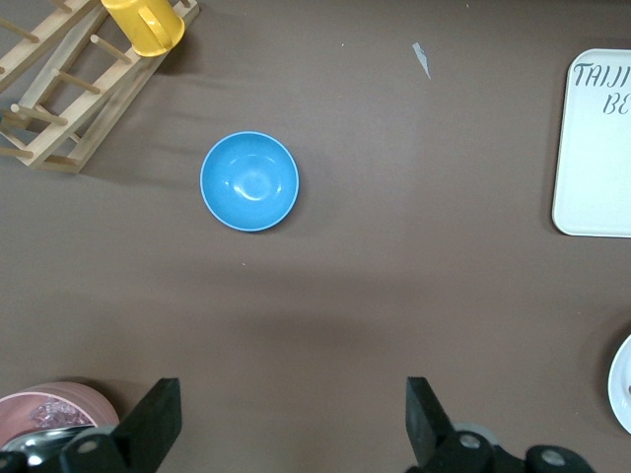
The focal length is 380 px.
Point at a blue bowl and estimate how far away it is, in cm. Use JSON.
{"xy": [248, 179], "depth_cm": 55.5}
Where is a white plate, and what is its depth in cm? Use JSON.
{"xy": [593, 191], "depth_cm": 56.0}
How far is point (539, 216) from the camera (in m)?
0.567
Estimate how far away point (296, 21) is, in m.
0.539
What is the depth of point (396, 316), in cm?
58.7
